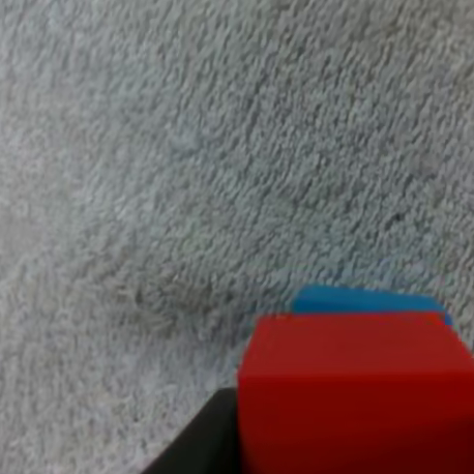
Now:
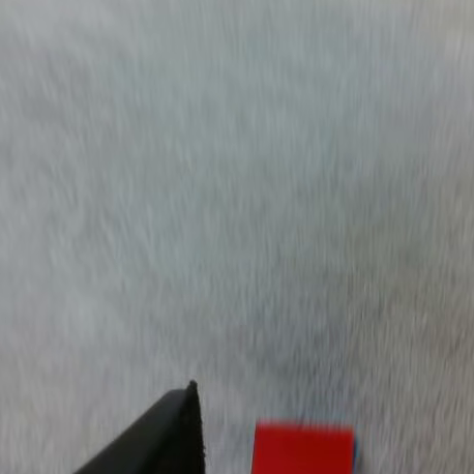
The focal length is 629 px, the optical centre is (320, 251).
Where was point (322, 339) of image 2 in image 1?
[362, 145]
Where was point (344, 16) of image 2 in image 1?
out of view
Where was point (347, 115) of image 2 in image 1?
out of view
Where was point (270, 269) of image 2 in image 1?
[261, 24]
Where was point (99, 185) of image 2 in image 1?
out of view
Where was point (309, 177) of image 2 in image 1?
out of view
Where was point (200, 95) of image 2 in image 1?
out of view
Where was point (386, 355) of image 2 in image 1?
out of view
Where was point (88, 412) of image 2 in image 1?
out of view
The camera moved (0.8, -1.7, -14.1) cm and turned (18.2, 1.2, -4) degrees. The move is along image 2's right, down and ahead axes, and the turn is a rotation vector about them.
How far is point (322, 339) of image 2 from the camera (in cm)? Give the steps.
Same point in image 1: (362, 145)
Lens distortion: small
With the camera's turn undone = (362, 145) rotated by (-18.2, -1.2, 4) degrees = (349, 349)
Parallax in x = 349 - 322 = 27 px
Pixels from centre = 349 - 320 = 29 px
Depth = (focal length × move right - pixels from centre × move ahead) / parallax = (629 × 0.8 - 29 × (-14.1)) / 27 = (503.2 - (-408.9)) / 27 = 912.1 / 27 = 33.8 cm
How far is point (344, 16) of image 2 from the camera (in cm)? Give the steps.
Same point in image 1: out of view, so can't triangulate
Depth ≈ 38.3 cm
